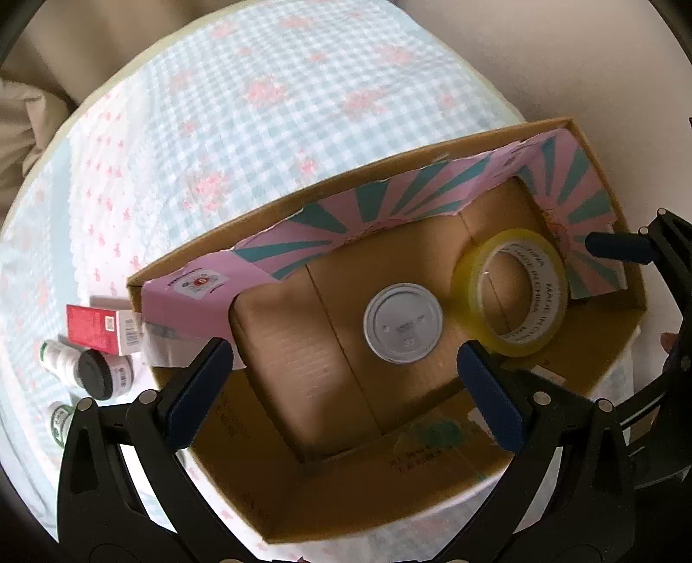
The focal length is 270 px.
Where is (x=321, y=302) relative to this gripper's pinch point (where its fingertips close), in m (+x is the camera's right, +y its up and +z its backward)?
(-0.017, 0.009, -0.065)

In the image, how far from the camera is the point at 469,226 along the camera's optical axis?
0.202 metres

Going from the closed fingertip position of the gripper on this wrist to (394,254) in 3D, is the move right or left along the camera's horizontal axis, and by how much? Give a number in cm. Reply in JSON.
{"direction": "right", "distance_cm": 3.7}

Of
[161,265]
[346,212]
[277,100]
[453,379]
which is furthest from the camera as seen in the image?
[277,100]

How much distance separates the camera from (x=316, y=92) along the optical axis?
0.740 ft

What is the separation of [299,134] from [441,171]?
14.6 centimetres

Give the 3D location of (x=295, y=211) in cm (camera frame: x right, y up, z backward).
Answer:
(-2.2, 2.4, -11.4)

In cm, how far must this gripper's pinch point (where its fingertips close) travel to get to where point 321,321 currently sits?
6.5

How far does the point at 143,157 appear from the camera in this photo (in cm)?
21.9

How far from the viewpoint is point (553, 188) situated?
170mm

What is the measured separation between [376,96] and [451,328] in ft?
0.738

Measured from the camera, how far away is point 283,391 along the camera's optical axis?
184 mm

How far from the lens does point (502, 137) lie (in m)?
0.115

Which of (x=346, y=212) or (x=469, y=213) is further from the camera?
(x=469, y=213)

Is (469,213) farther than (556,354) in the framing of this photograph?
Yes

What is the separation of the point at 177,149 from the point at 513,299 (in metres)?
0.356

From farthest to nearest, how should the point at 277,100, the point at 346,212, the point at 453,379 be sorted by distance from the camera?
the point at 277,100 > the point at 453,379 > the point at 346,212

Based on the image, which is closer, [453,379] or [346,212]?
[346,212]

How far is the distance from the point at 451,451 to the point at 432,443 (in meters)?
0.018

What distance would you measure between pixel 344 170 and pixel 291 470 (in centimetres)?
24.4

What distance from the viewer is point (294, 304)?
0.195m

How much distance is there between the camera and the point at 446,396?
7.21 inches

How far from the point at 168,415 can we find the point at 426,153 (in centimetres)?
14.3

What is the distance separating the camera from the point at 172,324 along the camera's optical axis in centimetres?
12.6

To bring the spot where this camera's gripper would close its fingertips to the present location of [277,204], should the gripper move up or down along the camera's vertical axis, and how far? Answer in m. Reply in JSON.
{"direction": "up", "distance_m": 0.061}

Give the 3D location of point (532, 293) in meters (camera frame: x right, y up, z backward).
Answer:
(0.169, -0.024, -0.195)

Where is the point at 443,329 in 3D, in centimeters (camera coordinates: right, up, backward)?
(7.6, -4.8, -19.2)
